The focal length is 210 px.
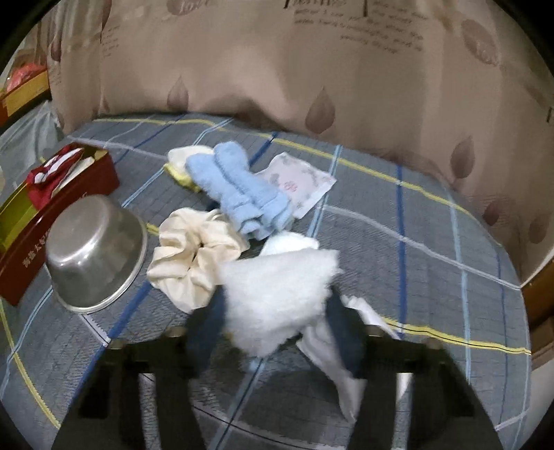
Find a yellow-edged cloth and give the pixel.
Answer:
[180, 162]

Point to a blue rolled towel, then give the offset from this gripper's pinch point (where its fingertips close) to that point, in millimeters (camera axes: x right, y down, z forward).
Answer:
[242,190], offset (-28, -72, 38)

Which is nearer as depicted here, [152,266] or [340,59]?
[152,266]

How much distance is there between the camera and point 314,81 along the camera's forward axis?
25.4 centimetres

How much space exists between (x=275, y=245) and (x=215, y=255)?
0.164ft

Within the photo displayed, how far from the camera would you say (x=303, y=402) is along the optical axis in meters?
0.105

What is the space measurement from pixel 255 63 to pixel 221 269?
0.328 metres

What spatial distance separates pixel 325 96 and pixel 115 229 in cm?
31.8

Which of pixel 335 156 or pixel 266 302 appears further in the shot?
pixel 335 156

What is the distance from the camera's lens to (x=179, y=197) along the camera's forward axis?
21.8cm

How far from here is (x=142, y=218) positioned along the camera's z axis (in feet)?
0.633

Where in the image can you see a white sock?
(329, 350)

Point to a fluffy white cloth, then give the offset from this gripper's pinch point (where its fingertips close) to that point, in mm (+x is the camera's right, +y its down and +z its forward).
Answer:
(277,294), offset (0, -8, -29)

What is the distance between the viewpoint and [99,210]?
136 mm

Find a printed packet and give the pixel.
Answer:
[298,180]

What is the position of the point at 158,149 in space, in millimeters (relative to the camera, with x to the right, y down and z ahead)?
(-184, -134, 278)

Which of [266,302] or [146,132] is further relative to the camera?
[146,132]

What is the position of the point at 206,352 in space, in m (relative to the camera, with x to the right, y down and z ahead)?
(-0.028, 0.048, 0.075)

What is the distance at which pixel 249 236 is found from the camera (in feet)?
0.551

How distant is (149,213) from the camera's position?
7.77 inches

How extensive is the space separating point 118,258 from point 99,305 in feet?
0.148

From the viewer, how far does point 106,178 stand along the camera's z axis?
19.9 centimetres

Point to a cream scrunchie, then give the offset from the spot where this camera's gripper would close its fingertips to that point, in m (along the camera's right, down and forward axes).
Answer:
(190, 252), offset (-0.059, -0.024, 0.009)
